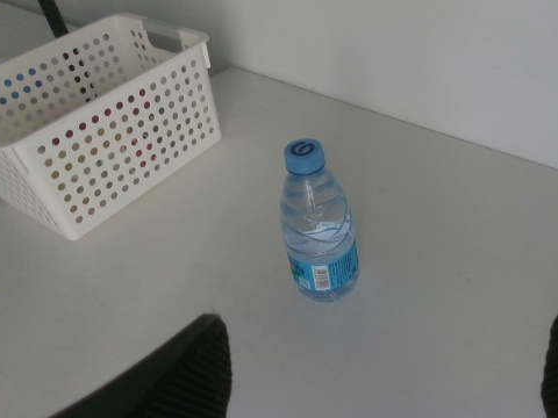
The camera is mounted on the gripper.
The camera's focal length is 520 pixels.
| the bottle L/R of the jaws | Left. |
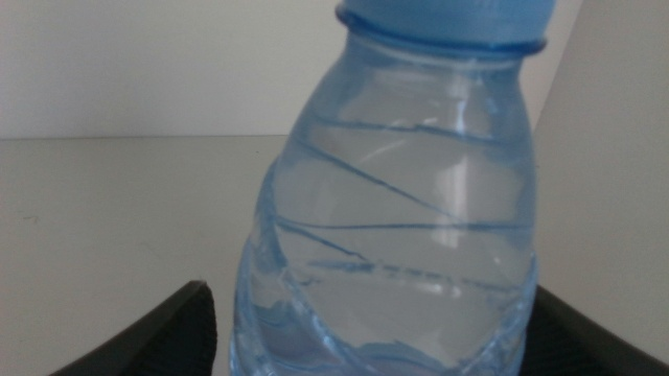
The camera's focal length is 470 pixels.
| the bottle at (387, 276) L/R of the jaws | Right. |
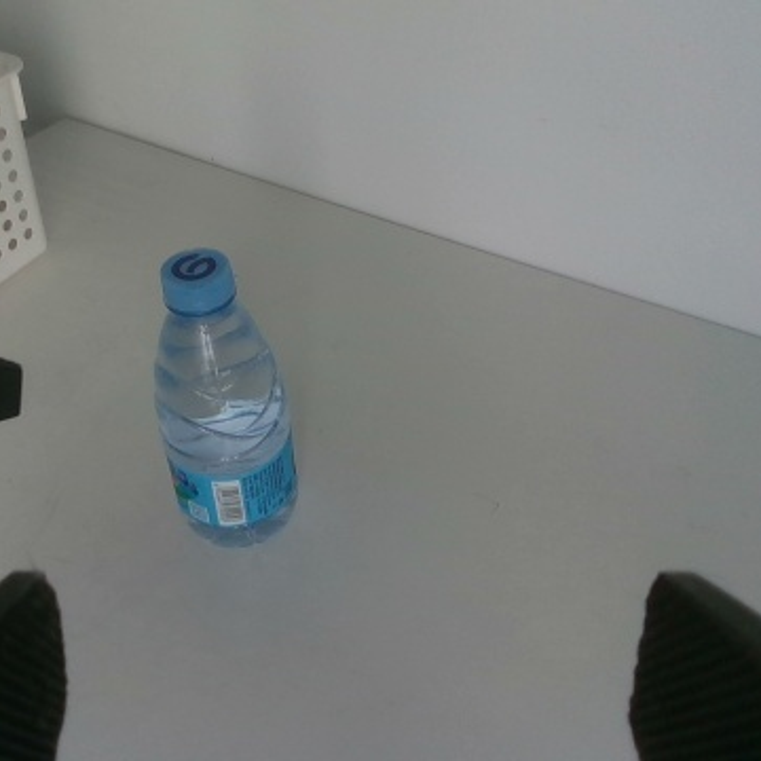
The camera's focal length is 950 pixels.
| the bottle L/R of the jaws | Left. |
